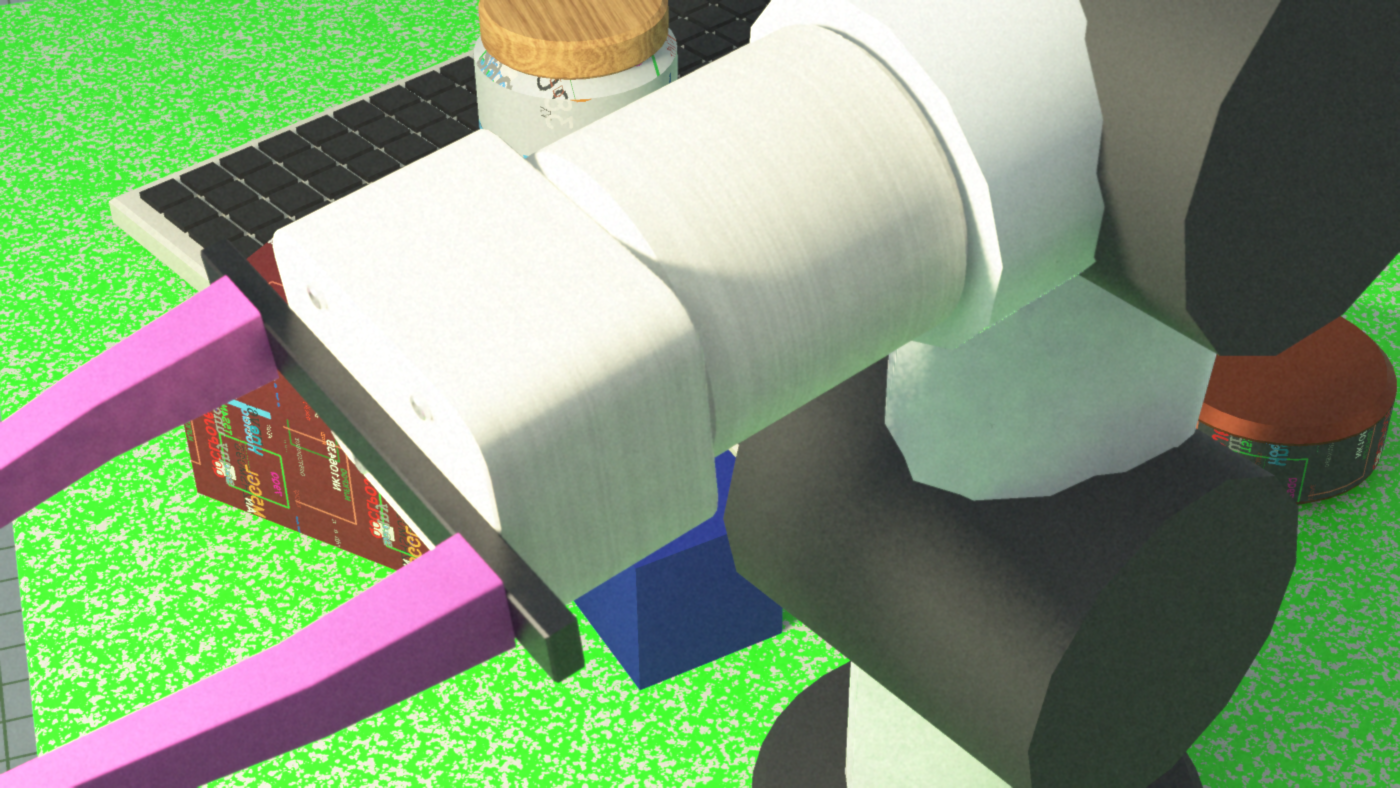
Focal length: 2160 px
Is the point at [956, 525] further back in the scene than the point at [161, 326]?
yes

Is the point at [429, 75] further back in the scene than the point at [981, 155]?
yes

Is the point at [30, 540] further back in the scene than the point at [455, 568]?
yes

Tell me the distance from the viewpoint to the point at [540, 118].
760 mm

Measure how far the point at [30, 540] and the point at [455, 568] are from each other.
450 mm

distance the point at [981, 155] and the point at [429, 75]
615 mm

